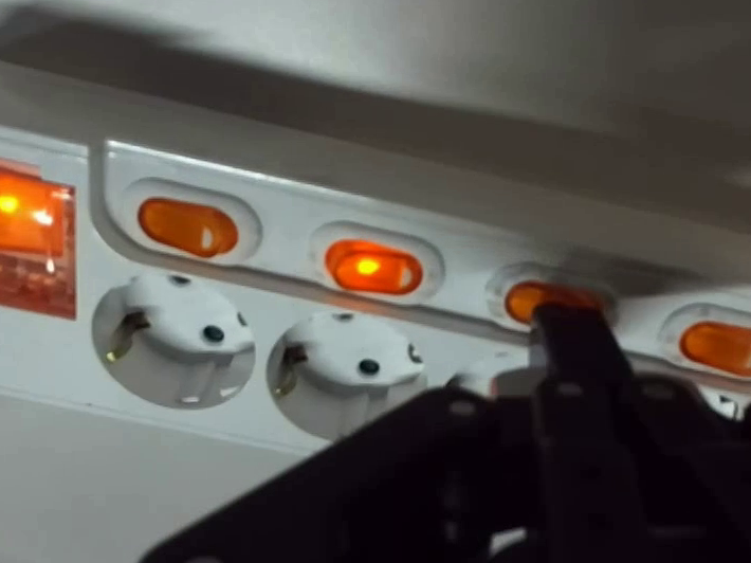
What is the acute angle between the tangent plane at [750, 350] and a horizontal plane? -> Approximately 3 deg.
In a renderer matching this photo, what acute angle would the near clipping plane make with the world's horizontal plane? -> Approximately 32 deg.
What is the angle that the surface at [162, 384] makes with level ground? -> Approximately 67 deg.
